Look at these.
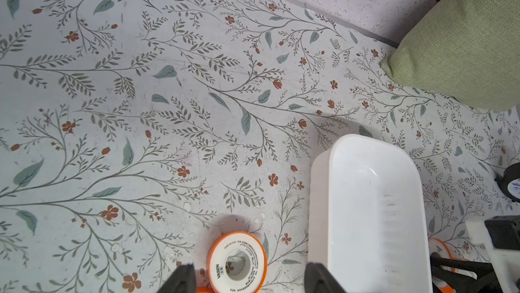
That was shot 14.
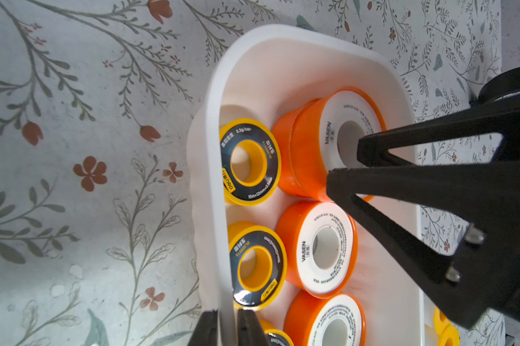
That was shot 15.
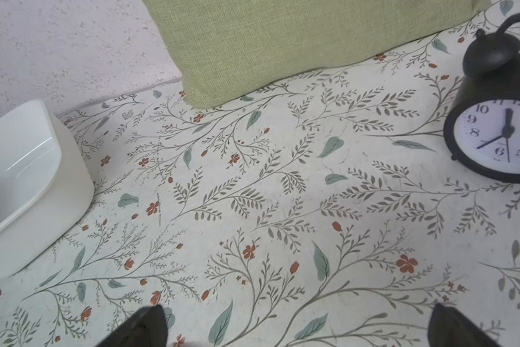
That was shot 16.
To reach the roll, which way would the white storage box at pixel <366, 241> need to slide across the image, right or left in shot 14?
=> Left.
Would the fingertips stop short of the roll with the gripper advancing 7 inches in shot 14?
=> No.
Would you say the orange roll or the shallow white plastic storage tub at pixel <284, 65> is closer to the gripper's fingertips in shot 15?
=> The orange roll.
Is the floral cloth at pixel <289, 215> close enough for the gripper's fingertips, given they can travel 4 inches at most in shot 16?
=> No.
